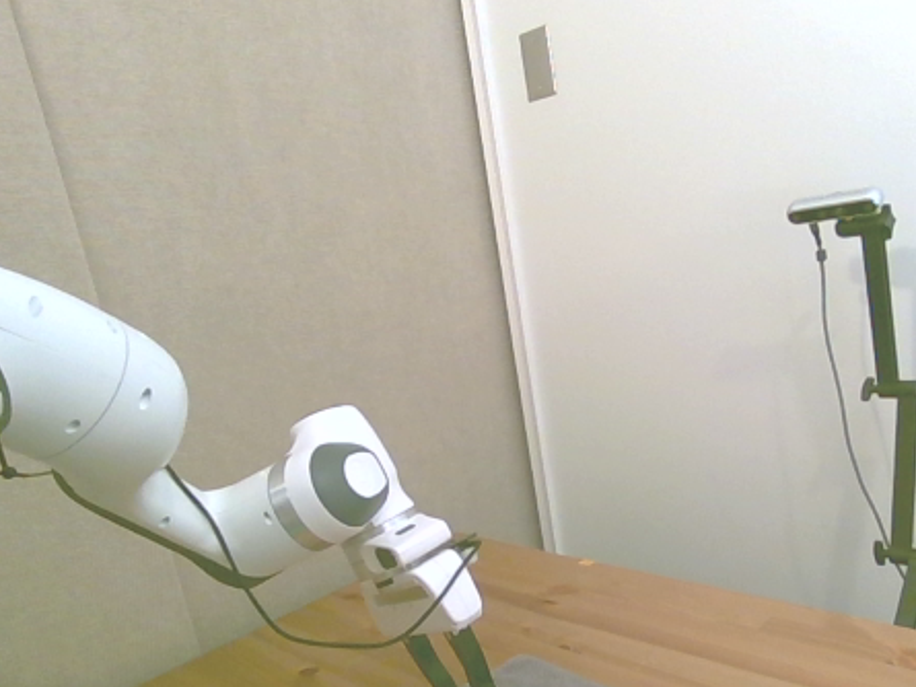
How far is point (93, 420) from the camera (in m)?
0.529
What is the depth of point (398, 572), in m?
0.814
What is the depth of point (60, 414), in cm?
51.3
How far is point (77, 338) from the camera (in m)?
0.513
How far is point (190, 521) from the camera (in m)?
0.716
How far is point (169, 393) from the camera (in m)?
0.571
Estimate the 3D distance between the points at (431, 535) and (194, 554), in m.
0.213
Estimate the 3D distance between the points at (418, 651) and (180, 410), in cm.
42.4
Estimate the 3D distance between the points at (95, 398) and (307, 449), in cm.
24.2
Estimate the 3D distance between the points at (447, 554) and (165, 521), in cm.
25.3
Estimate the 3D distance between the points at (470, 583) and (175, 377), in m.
0.341
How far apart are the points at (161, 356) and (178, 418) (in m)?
0.045
